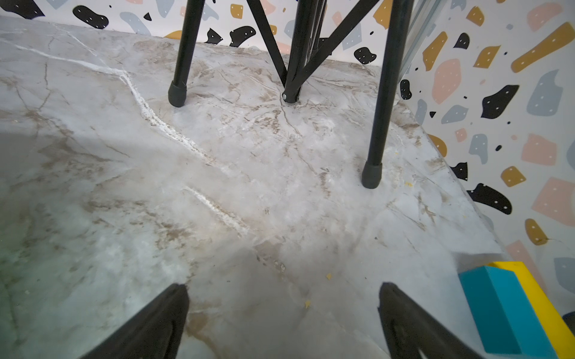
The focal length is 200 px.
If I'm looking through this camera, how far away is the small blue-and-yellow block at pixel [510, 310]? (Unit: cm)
Roughly 13.6 cm
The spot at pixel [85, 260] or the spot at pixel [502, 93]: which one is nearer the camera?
The spot at pixel [85, 260]
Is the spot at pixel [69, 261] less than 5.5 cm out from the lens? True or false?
False
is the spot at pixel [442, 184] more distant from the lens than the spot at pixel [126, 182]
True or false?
True
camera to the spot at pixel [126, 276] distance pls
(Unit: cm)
Roughly 13.6 cm
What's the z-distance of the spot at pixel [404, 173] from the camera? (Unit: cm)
Roughly 23.1 cm
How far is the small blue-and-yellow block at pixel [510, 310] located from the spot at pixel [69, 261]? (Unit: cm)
Roughly 29.9 cm
